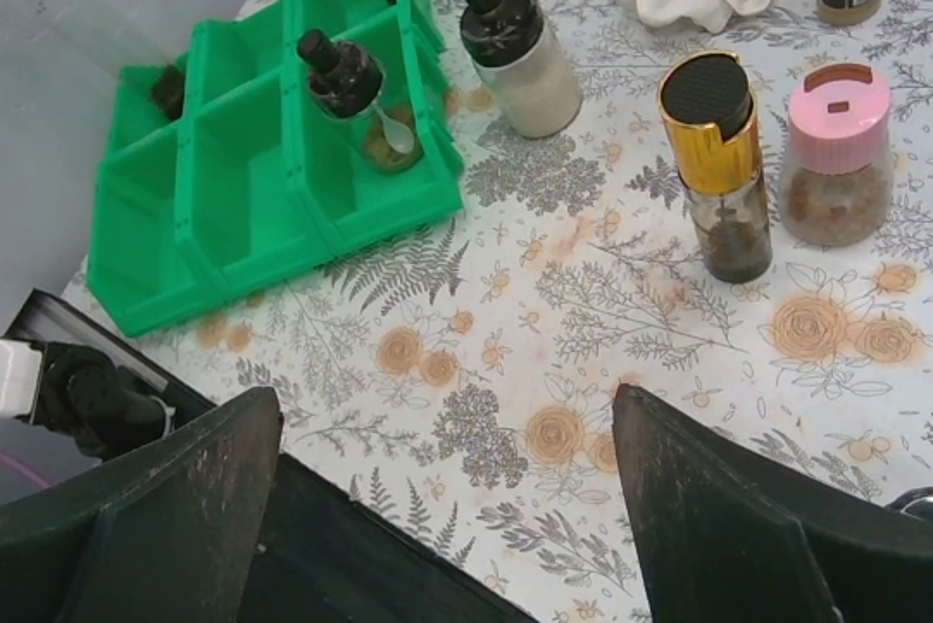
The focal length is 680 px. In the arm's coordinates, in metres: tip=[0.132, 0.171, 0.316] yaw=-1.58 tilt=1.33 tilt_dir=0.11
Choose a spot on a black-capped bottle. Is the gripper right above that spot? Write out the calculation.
Black-capped bottle: pixel (509, 40)
Going straight down, the gripper lands at: (680, 545)
Offset right in the picture ≈ -0.053 m
Offset up in the picture ≈ 0.324 m
Picture right, in the arm's axes = (cos(yaw), sin(yaw)) = (cos(-1.58), sin(-1.58)) = (-0.009, -1.000)
Picture up, in the arm's axes = (-sin(yaw), cos(yaw)) = (1.000, -0.009)
Move = offset right × picture right + offset up × picture up = -0.053 × (-0.009, -1.000) + 0.324 × (1.000, -0.009) = (0.324, 0.050) m
Target = tip + move = (0.132, 0.171) + (0.324, 0.050) = (0.456, 0.221) m
Distance to move = √(0.324² + 0.050²) = 0.328 m
Lined up (within 0.02 m)? 0.328 ≥ 0.02, so no
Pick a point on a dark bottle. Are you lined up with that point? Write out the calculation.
Dark bottle: pixel (344, 83)
Going straight down, the gripper lands at: (680, 545)
Offset right in the picture ≈ -0.182 m
Offset up in the picture ≈ 0.328 m
Picture right, in the arm's axes = (cos(yaw), sin(yaw)) = (cos(-1.58), sin(-1.58)) = (-0.009, -1.000)
Picture up, in the arm's axes = (-sin(yaw), cos(yaw)) = (1.000, -0.009)
Move = offset right × picture right + offset up × picture up = -0.182 × (-0.009, -1.000) + 0.328 × (1.000, -0.009) = (0.330, 0.179) m
Target = tip + move = (0.132, 0.171) + (0.330, 0.179) = (0.462, 0.350) m
Distance to move = √(0.330² + 0.179²) = 0.375 m
Lined up (within 0.02 m)? 0.375 ≥ 0.02, so no
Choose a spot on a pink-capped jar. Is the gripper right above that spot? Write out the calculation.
Pink-capped jar: pixel (835, 187)
Going straight down, the gripper lands at: (680, 545)
Offset right in the picture ≈ 0.117 m
Offset up in the picture ≈ 0.176 m
Picture right, in the arm's axes = (cos(yaw), sin(yaw)) = (cos(-1.58), sin(-1.58)) = (-0.009, -1.000)
Picture up, in the arm's axes = (-sin(yaw), cos(yaw)) = (1.000, -0.009)
Move = offset right × picture right + offset up × picture up = 0.117 × (-0.009, -1.000) + 0.176 × (1.000, -0.009) = (0.175, -0.119) m
Target = tip + move = (0.132, 0.171) + (0.175, -0.119) = (0.307, 0.052) m
Distance to move = √(0.175² + (-0.119)²) = 0.212 m
Lined up (within 0.02 m)? 0.212 ≥ 0.02, so no
